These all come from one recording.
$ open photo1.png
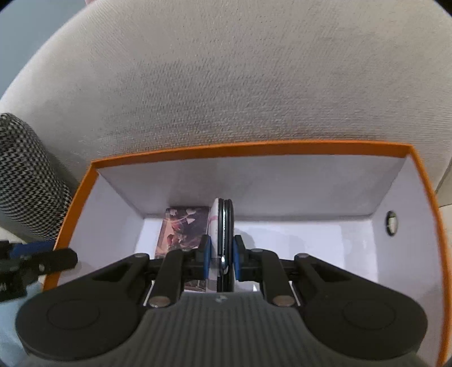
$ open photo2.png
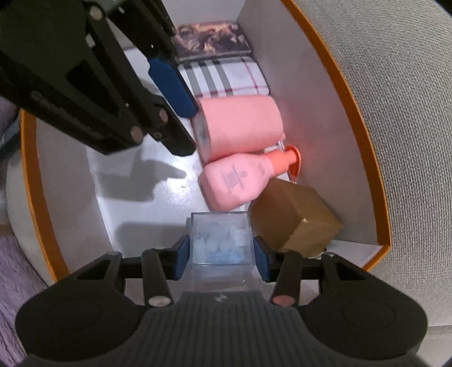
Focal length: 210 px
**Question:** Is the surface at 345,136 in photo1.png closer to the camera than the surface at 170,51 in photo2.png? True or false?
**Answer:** false

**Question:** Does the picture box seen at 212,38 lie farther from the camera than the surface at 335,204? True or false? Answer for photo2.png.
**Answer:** true

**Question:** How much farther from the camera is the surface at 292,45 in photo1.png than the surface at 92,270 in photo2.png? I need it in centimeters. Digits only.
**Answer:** 5.0

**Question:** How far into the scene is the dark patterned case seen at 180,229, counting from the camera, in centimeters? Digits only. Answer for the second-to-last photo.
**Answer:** 22.6

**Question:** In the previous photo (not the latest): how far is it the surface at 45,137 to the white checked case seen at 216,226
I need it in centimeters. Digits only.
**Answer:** 26.3

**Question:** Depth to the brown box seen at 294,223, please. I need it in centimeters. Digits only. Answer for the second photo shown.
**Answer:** 14.9

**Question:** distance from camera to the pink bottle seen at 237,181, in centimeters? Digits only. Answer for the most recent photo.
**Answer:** 16.9

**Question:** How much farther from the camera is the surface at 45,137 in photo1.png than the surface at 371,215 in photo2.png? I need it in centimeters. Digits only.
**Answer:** 7.3

